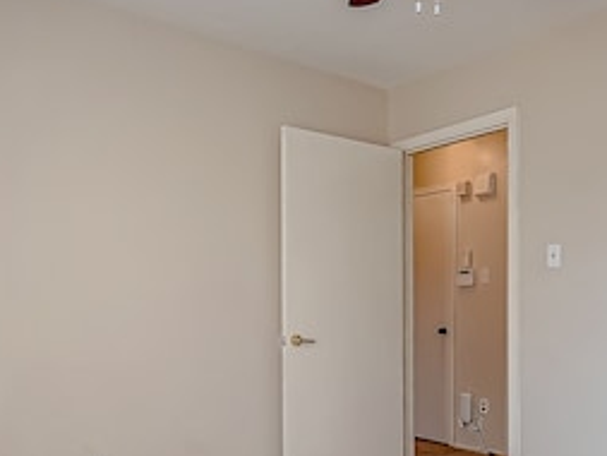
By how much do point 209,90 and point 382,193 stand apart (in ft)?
3.61

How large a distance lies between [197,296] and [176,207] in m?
0.44

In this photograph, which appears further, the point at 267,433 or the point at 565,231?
the point at 267,433

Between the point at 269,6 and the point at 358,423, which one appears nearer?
the point at 269,6

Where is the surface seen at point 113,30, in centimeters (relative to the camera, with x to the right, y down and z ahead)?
(-81, -88, 342)

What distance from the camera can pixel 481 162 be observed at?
503 centimetres

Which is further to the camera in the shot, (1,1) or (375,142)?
(375,142)

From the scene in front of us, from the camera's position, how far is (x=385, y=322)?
4.01m

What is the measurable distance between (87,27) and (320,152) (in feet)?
4.04

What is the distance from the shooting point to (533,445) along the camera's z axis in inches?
127

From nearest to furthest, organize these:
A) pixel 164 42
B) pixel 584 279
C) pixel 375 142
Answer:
pixel 584 279, pixel 164 42, pixel 375 142

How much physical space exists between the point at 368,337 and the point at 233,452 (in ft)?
3.06

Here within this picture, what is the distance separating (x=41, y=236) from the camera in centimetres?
319

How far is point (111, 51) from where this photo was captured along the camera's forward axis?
3.41 metres

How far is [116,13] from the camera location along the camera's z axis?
3430 millimetres

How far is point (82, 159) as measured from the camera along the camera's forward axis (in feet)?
10.9

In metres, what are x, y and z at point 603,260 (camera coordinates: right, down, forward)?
(1.33, 0.14, 2.93)

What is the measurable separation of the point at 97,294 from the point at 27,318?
29 cm

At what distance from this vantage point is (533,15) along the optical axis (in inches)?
123

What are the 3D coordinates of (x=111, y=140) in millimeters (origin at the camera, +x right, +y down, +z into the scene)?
(-822, -385, 3380)

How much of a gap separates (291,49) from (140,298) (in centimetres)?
146

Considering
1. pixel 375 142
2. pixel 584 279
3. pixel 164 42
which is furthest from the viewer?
pixel 375 142

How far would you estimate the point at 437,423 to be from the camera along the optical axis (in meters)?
5.30
